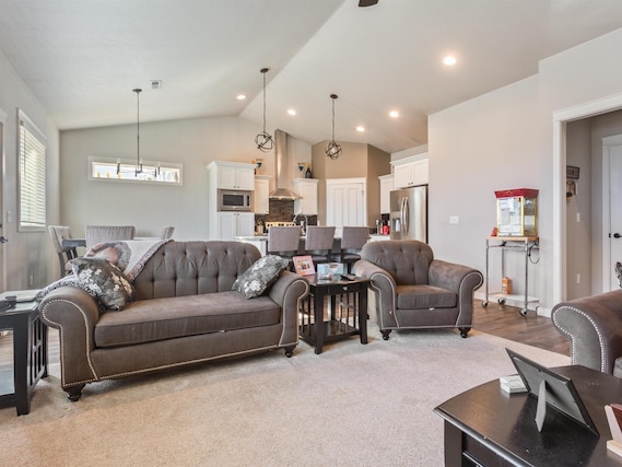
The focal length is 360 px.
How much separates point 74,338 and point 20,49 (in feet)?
9.84

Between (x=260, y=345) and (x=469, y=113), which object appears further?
(x=469, y=113)

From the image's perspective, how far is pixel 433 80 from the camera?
4.99 m

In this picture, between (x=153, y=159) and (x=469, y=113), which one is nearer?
(x=469, y=113)

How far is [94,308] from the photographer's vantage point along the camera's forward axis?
2.32 meters

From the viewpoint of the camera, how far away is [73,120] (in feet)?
19.8

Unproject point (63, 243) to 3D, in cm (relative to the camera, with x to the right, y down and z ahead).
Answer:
(-314, 12, 465)

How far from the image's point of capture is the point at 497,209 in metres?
4.75

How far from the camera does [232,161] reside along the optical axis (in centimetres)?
802

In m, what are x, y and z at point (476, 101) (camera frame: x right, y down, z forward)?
(2.40, -1.92, 5.22)

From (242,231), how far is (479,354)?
5521 millimetres

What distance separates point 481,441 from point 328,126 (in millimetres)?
7212

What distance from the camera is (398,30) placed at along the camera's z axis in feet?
13.6

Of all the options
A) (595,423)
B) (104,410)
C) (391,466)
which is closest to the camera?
(595,423)

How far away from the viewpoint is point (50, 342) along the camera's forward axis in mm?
3313

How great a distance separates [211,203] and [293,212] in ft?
6.65

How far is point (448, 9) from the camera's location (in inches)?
143

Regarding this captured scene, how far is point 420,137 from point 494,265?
308cm

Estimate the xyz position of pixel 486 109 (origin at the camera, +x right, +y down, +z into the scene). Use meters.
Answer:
(2.48, -1.74, 5.06)

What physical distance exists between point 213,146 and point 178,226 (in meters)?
1.89

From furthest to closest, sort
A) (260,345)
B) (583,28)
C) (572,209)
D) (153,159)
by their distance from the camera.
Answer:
(153,159) → (572,209) → (583,28) → (260,345)

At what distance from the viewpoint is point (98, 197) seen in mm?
6735

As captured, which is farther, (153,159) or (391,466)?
(153,159)
